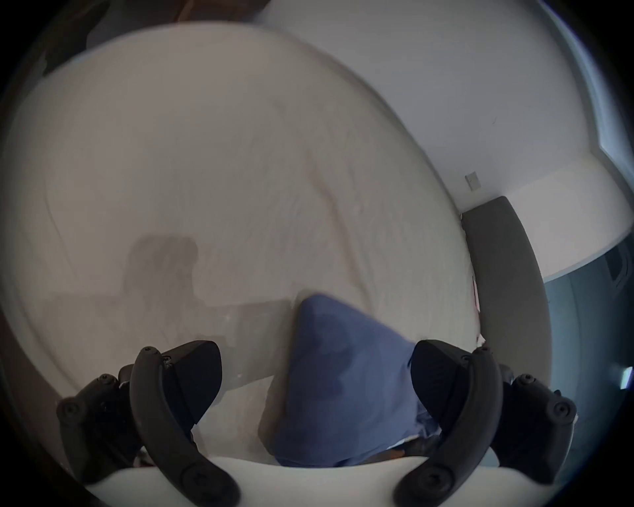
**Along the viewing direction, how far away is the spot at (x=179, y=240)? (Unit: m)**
Approx. 0.102 meters.

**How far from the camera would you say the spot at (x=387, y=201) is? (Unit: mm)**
Approx. 315 millimeters.

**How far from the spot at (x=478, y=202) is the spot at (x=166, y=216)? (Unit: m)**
Approx. 1.951 meters.

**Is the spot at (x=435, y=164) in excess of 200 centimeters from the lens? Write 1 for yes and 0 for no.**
0

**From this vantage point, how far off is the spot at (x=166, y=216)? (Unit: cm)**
Approx. 9.9 centimeters.

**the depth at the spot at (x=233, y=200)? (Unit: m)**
Approx. 0.135 meters.

